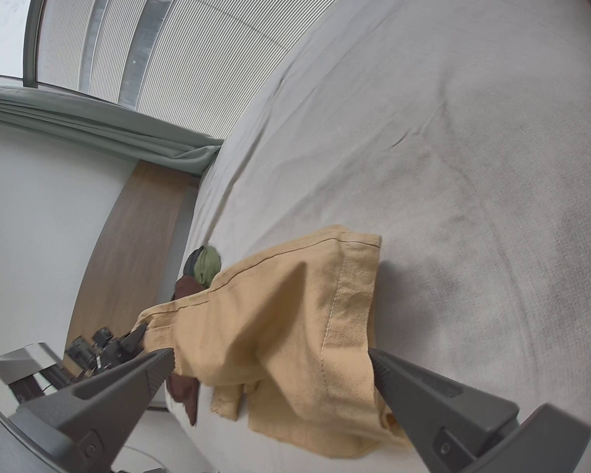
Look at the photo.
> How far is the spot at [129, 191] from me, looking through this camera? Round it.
approximately 98 centimetres
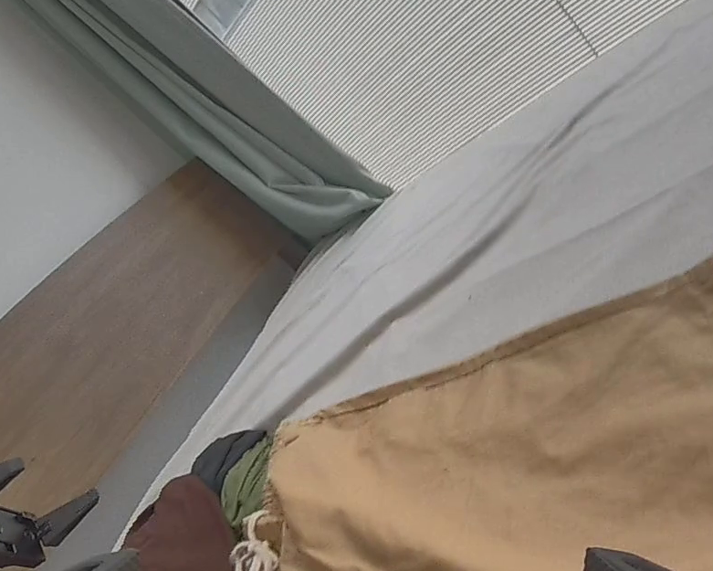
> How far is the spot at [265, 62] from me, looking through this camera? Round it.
approximately 126 centimetres
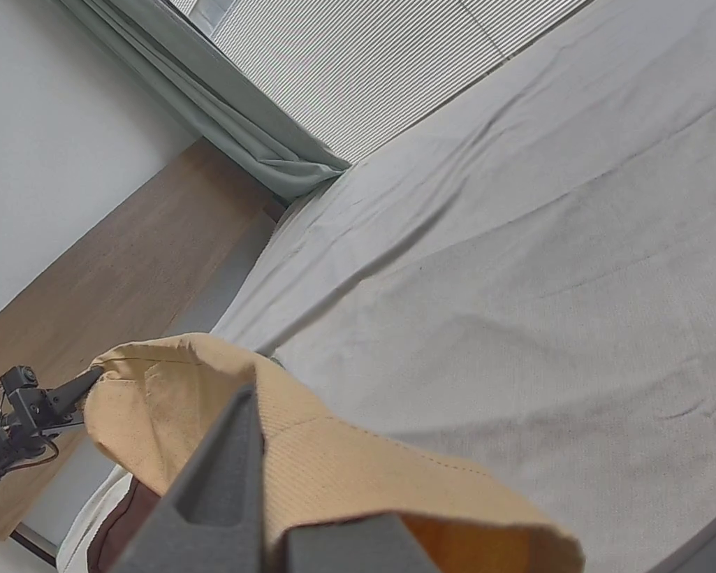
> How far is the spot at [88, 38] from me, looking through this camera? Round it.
approximately 100 centimetres
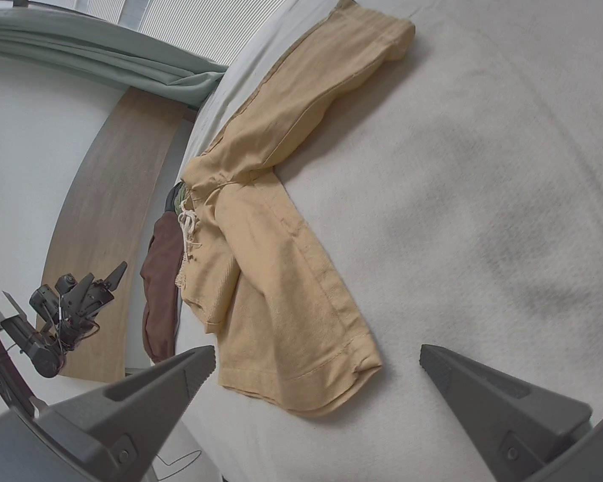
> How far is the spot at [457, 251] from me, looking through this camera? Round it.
approximately 8 centimetres
